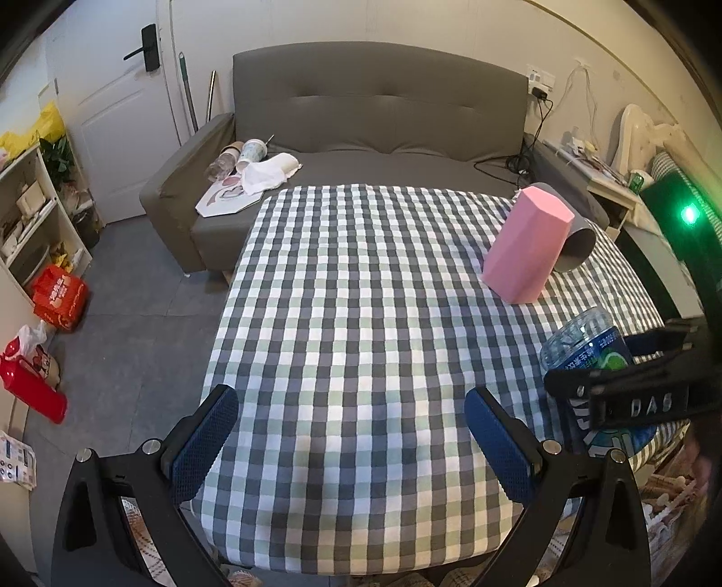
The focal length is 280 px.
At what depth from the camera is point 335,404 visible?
17.0 cm

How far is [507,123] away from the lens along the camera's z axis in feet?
2.582

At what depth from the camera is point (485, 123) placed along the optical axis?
0.803 m

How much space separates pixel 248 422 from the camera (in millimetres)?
160

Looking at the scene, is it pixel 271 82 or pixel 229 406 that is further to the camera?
pixel 271 82

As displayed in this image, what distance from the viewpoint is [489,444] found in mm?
81

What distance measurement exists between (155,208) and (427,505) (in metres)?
0.795

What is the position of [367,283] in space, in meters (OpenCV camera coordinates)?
(0.014, -0.022, 0.235)

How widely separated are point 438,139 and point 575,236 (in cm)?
83.6

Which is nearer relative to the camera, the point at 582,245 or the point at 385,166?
the point at 582,245

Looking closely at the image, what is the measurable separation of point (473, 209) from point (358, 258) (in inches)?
7.08

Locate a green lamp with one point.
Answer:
(687, 213)

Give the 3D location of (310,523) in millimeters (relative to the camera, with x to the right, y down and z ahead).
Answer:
(-23, 122, 123)

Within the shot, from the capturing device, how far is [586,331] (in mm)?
130

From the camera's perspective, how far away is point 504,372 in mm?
184

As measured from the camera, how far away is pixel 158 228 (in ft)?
2.008

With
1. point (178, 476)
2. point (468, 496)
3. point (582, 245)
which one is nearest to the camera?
point (178, 476)

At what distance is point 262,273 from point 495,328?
0.207 m
